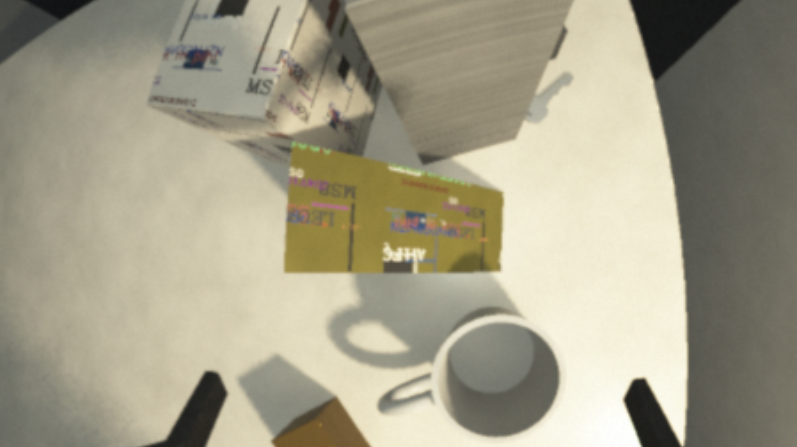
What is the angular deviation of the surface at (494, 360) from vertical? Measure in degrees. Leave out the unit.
90

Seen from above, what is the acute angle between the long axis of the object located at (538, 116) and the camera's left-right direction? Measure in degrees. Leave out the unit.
52

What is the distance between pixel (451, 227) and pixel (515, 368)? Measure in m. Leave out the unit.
0.110

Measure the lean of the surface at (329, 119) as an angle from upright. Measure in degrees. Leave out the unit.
0

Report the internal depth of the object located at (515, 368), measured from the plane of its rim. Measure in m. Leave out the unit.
0.066

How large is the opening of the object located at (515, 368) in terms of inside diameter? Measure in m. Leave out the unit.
0.065

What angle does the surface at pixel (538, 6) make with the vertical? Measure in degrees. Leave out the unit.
0

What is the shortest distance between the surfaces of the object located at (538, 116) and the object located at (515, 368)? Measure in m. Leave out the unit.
0.128

